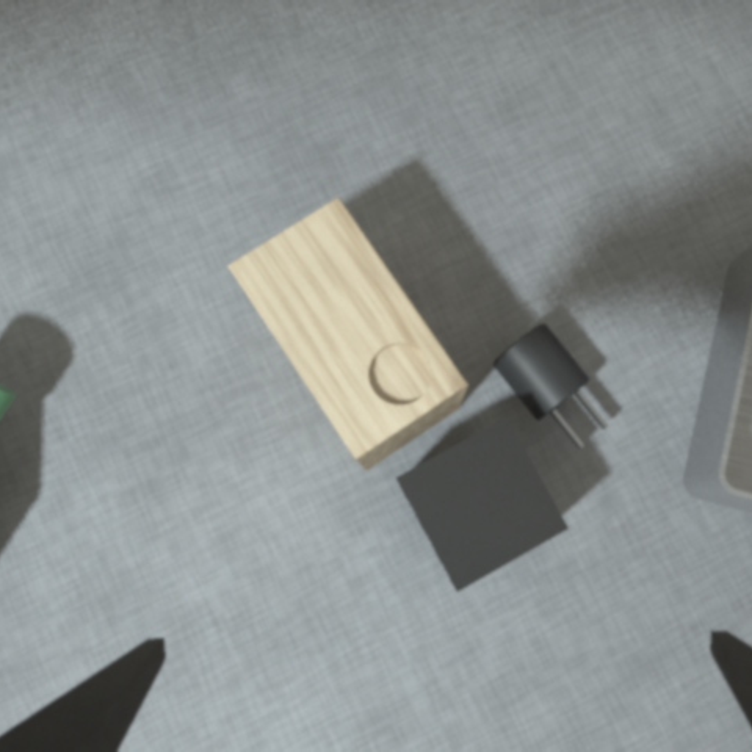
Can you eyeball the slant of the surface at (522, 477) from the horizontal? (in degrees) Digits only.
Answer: 0
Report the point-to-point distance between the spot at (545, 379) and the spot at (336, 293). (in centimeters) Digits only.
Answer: 8.9
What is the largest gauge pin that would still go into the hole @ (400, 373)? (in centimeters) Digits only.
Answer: 2.2
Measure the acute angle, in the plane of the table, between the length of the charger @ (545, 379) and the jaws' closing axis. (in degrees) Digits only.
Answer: 53
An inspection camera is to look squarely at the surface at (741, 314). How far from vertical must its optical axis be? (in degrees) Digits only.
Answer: 90
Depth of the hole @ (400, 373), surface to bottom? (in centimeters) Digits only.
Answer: 0.4
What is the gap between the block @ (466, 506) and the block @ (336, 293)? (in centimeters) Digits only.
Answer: 1.2
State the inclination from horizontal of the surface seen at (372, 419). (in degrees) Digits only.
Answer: 0
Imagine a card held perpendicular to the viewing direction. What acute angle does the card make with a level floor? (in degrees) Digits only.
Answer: 10
